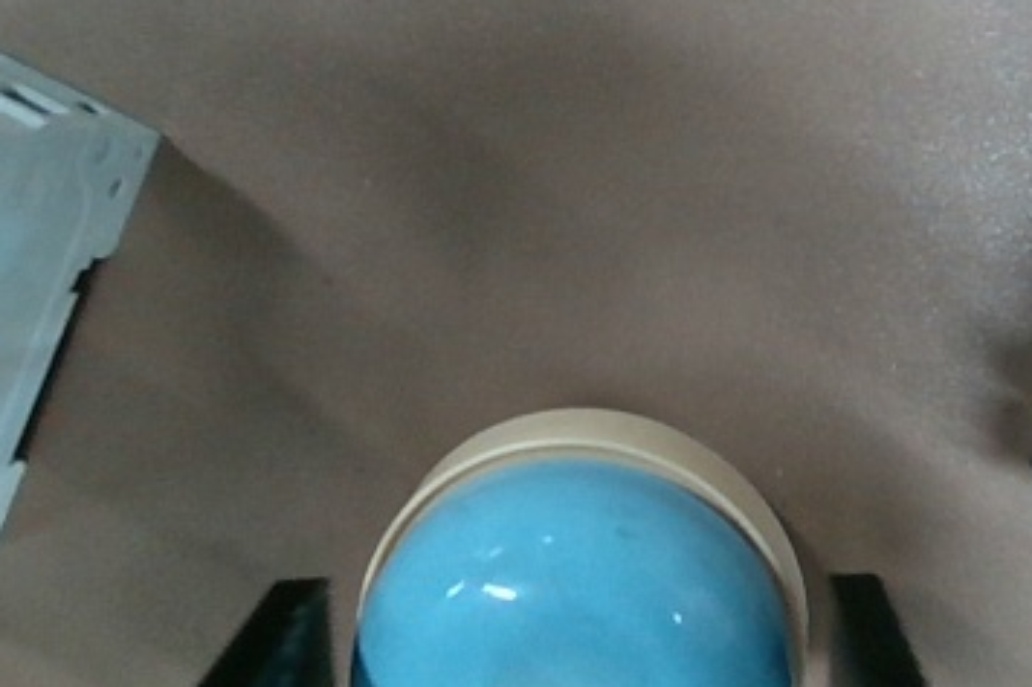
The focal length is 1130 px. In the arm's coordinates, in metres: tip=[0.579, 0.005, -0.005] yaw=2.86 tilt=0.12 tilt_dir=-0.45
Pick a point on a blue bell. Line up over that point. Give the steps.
Blue bell: pixel (575, 685)
Spot straight below the gripper: (576, 618)
Error right in the picture ≈ 0.006 m
Error up in the picture ≈ 0.009 m (as if seen from straight overhead; perspective puts the point's pixel below the landing spot)
Picture right, in the arm's axes = (cos(yaw), sin(yaw)) = (cos(2.86), sin(2.86)) = (-0.961, 0.278)
Picture up, in the arm's axes = (-sin(yaw), cos(yaw)) = (-0.278, -0.961)
Move = error right × picture right + error up × picture up = 0.006 × (-0.961, 0.278) + 0.009 × (-0.278, -0.961) = (-0.008, -0.007) m
New position = tip + move = (0.579, 0.005) + (-0.008, -0.007) = (0.571, -0.002) m
Length of the move = √((-0.008)² + (-0.007)²) = 0.011 m
Already lined up (within 0.02 m)? 0.011 < 0.02, so yes
